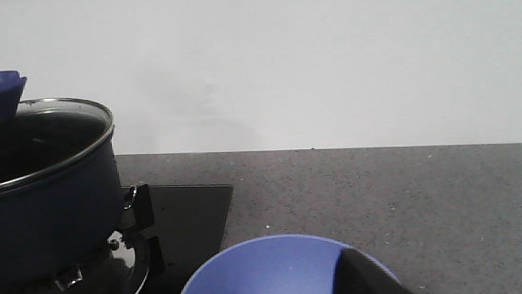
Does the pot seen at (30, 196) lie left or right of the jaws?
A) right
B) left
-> B)
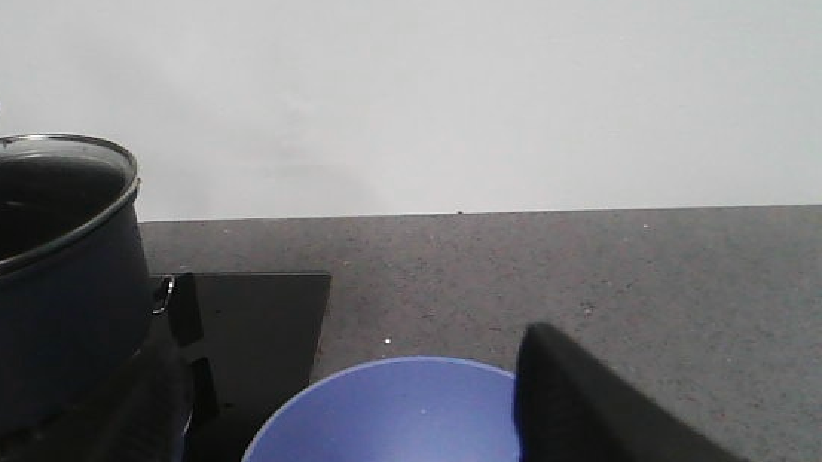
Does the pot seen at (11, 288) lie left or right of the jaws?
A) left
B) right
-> A)
